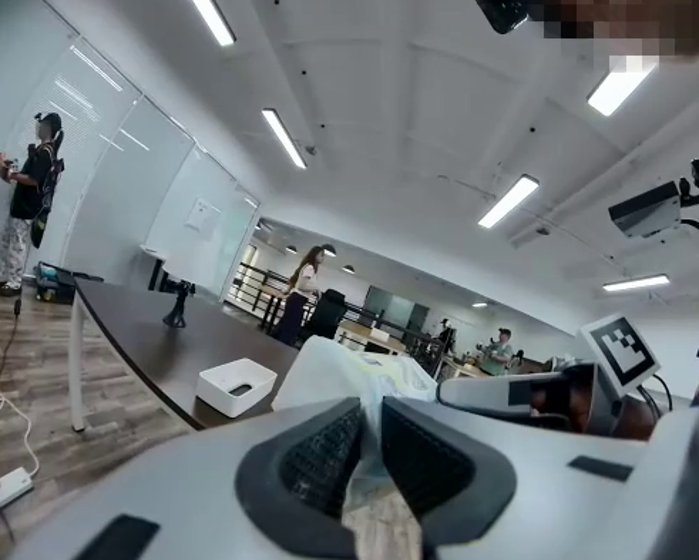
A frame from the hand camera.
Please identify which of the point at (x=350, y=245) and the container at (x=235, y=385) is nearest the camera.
The container at (x=235, y=385) is closer to the camera.
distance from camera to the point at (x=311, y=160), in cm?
It's about 410.7cm away.
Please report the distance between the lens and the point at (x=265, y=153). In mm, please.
About 3765mm.
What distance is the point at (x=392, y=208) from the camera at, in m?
Around 3.974m.
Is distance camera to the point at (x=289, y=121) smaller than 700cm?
yes
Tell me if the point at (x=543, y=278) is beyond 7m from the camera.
no
